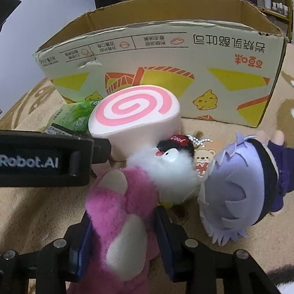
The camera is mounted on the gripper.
Weighing pixel (178, 43) against pixel (66, 108) for camera distance, the nearer is pixel (178, 43).
Pixel (141, 187) sits 11 cm from the camera.
Looking through the camera, pixel (60, 57) is about 14 cm away.
